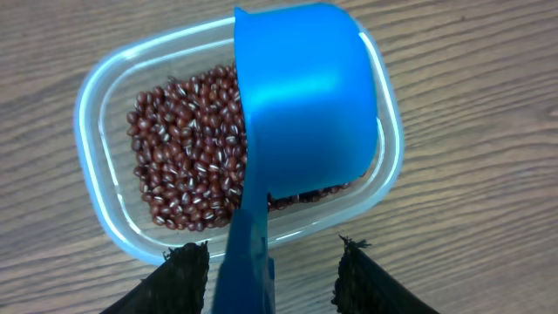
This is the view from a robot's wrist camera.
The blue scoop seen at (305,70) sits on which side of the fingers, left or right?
right

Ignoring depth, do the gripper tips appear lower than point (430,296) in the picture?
No.

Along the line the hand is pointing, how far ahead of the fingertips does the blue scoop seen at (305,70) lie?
Approximately 32 mm.

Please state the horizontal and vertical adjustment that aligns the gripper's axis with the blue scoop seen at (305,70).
Right: 10 mm, then up: 57 mm.

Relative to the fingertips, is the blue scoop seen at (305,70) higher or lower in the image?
Higher.

